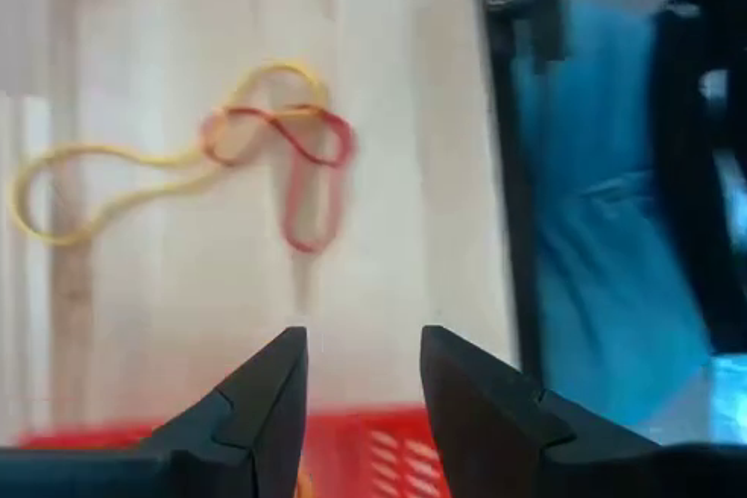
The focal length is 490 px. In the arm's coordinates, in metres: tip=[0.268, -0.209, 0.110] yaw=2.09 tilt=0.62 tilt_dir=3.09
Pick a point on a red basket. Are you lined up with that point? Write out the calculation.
Red basket: pixel (371, 456)
Going straight down, the gripper lands at: (252, 348)
Gap right in the picture ≈ 0.054 m
Gap up in the picture ≈ -0.048 m
Picture right, in the arm's axes = (cos(yaw), sin(yaw)) = (cos(2.09), sin(2.09)) = (-0.496, 0.868)
Picture up, in the arm's axes = (-sin(yaw), cos(yaw)) = (-0.868, -0.496)
Move = gap right × picture right + gap up × picture up = 0.054 × (-0.496, 0.868) + (-0.048) × (-0.868, -0.496) = (0.015, 0.071) m
New position = tip + move = (0.268, -0.209) + (0.015, 0.071) = (0.283, -0.138) m
Distance to move = √(0.015² + 0.071²) = 0.073 m
Lined up (within 0.02 m)? 0.073 ≥ 0.02, so no
